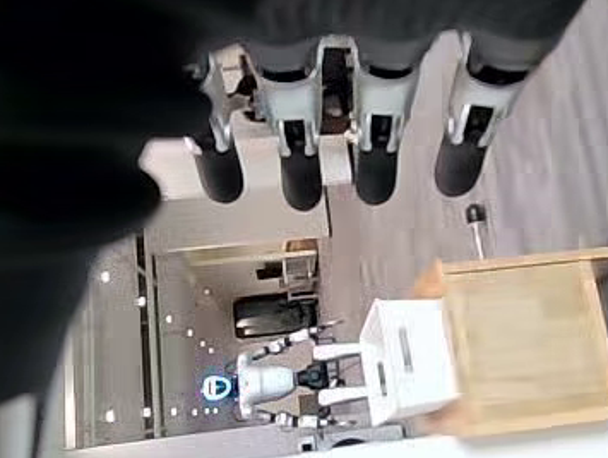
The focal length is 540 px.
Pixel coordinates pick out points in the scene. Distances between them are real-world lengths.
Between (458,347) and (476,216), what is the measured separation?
0.90 m

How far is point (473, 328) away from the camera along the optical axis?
1047 mm

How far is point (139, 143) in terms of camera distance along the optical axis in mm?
73

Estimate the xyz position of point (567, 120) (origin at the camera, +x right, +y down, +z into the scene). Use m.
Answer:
(0.646, -0.261, 1.357)

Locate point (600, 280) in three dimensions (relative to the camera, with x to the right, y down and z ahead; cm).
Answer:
(65.9, 11.6, 119.9)

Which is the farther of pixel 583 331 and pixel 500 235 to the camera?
pixel 500 235

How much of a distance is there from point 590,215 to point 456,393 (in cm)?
56.1

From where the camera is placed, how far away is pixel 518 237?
5.231 feet

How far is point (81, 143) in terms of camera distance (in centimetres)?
6.5

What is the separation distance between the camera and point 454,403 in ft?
3.43

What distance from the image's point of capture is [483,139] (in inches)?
6.33

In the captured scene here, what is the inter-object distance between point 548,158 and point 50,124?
1542mm

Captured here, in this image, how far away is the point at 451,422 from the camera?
1071 millimetres

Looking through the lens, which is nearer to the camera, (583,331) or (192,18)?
(192,18)

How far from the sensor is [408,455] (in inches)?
41.95

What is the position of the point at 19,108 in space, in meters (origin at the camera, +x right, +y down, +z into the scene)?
(-0.030, -0.013, 0.059)

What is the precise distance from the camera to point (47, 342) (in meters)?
0.08

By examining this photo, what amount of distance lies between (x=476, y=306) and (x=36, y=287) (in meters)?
1.08

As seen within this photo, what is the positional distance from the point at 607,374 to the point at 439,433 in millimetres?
350

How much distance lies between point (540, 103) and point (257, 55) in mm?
1529

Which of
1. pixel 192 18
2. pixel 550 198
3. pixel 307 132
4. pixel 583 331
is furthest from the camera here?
pixel 550 198

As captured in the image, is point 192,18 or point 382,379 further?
point 382,379

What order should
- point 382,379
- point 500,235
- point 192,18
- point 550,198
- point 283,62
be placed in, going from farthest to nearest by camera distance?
point 500,235, point 550,198, point 382,379, point 283,62, point 192,18
